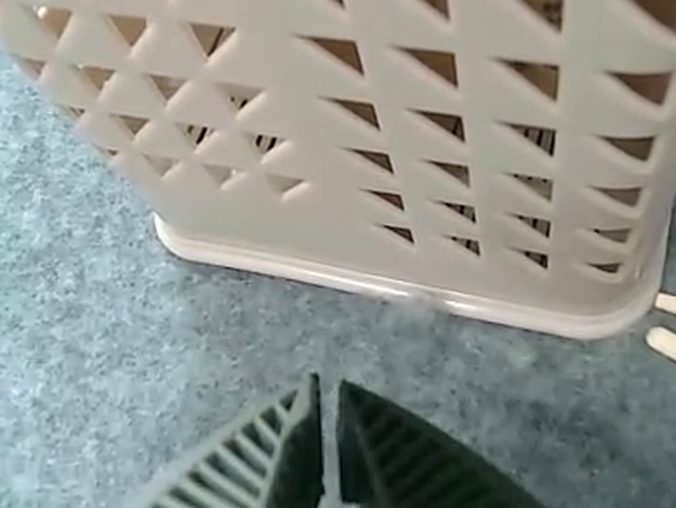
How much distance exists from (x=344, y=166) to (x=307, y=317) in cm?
6.6

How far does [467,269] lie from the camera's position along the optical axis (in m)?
0.185

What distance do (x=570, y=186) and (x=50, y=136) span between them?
187 mm

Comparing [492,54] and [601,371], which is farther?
[601,371]

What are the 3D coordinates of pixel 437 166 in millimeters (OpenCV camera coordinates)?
(19, -17, 147)

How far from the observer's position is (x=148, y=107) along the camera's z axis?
16.0 cm

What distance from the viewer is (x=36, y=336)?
23.0 cm

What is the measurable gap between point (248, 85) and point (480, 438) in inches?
3.99

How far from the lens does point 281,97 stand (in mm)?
142

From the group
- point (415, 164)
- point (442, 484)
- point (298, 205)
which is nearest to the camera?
point (442, 484)

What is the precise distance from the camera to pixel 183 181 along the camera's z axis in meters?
0.187

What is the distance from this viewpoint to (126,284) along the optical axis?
23.1 cm

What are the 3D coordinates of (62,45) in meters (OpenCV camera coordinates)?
(-0.051, -0.038, 0.149)

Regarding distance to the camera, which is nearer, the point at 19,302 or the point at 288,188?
the point at 288,188

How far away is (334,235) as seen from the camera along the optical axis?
0.622 feet

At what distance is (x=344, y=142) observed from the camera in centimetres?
14.9

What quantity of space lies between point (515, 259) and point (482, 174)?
0.035m

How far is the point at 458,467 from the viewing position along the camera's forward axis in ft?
0.338

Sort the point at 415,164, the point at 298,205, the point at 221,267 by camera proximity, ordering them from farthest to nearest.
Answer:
the point at 221,267, the point at 298,205, the point at 415,164

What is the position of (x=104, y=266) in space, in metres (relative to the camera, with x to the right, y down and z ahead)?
(-0.069, 0.004, 0.236)

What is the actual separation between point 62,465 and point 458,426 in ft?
0.342

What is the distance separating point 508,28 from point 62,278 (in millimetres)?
171
